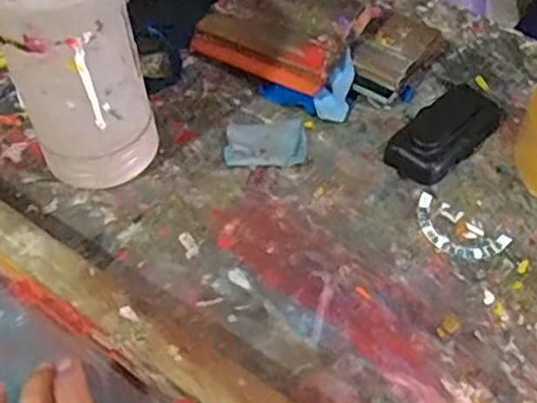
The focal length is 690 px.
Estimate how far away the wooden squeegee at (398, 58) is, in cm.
60.5
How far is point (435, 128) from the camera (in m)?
0.549
